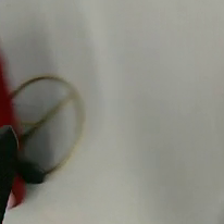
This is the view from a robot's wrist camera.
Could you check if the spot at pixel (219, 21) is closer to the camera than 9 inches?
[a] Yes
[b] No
[b] No
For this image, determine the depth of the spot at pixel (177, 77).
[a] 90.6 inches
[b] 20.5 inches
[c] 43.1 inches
[b] 20.5 inches
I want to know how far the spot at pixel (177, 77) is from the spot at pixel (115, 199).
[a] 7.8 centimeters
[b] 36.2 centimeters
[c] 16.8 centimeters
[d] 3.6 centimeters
[c] 16.8 centimeters
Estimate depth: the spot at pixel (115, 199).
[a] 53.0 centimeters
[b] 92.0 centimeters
[a] 53.0 centimeters
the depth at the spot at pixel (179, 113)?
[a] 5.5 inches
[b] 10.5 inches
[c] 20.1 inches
[c] 20.1 inches
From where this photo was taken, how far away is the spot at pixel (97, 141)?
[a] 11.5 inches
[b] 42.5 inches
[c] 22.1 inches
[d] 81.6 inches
[c] 22.1 inches
